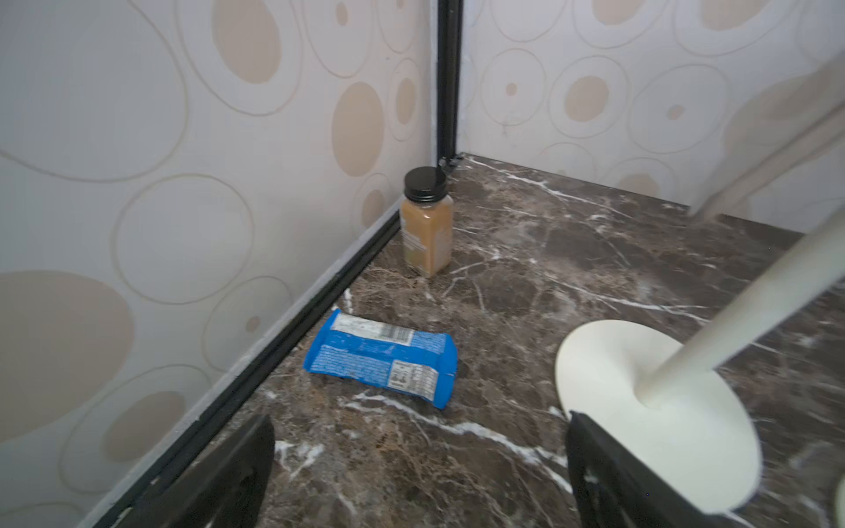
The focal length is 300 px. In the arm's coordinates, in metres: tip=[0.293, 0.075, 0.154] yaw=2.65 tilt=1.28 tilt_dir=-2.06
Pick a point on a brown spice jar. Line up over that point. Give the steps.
Brown spice jar: pixel (428, 223)
Spot straight below the gripper: (423, 515)
Offset right in the image ≈ 0.008 m
Offset up in the image ≈ 0.196 m
Image right, in the arm's axes = (cos(yaw), sin(yaw)) = (cos(2.65), sin(2.65)) = (-0.882, 0.472)
Image up, in the arm's axes = (-sin(yaw), cos(yaw)) = (-0.472, -0.882)
Move = offset right × image right + offset up × image up = 0.008 × (-0.882, 0.472) + 0.196 × (-0.472, -0.882) = (-0.100, -0.169) m
Target = tip + move = (0.293, 0.075) + (-0.100, -0.169) = (0.193, -0.094) m
Length of the move = √((-0.100)² + (-0.169)²) = 0.196 m
Lined up before the move (within 0.02 m)? 0.196 ≥ 0.02, so no
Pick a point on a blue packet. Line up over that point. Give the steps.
Blue packet: pixel (383, 360)
Spot straight below the gripper: (423, 515)
Offset right in the image ≈ -0.034 m
Offset up in the image ≈ 0.099 m
Image right, in the arm's axes = (cos(yaw), sin(yaw)) = (cos(2.65), sin(2.65)) = (-0.882, 0.472)
Image up, in the arm's axes = (-sin(yaw), cos(yaw)) = (-0.472, -0.882)
Move = offset right × image right + offset up × image up = -0.034 × (-0.882, 0.472) + 0.099 × (-0.472, -0.882) = (-0.017, -0.103) m
Target = tip + move = (0.293, 0.075) + (-0.017, -0.103) = (0.276, -0.028) m
Length of the move = √((-0.017)² + (-0.103)²) = 0.104 m
Lined up before the move (within 0.02 m)? 0.104 ≥ 0.02, so no
